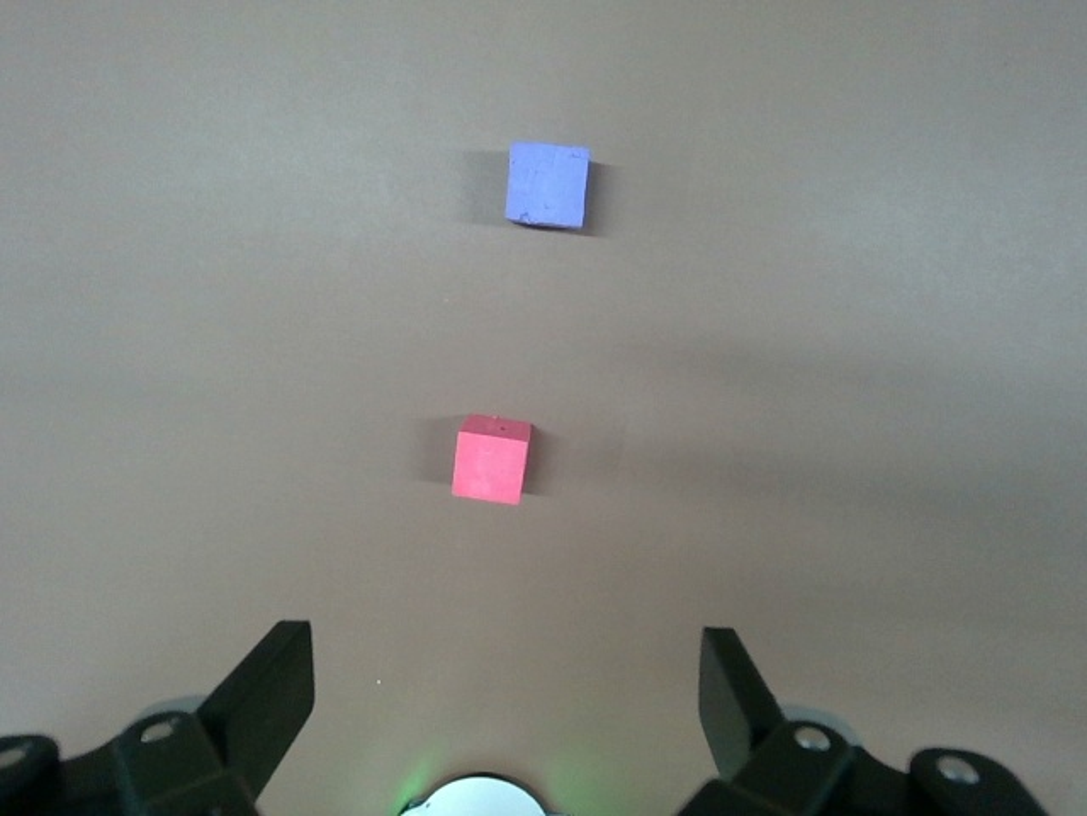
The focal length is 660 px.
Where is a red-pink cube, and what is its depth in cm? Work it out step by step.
Position in the image: (489, 461)
Edges: (484, 499), (497, 417)
Span in pixels = √((497 - 484)² + (499 - 417)²) = 83 px
True span ≈ 7.6 cm
Depth = focal length × true span / span in pixels = 660 × 7.6 / 83 = 60.4 cm
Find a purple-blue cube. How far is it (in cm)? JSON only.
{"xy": [547, 186], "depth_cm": 51.3}
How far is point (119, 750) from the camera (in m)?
0.10
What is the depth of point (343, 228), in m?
0.58
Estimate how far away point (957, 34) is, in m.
0.53
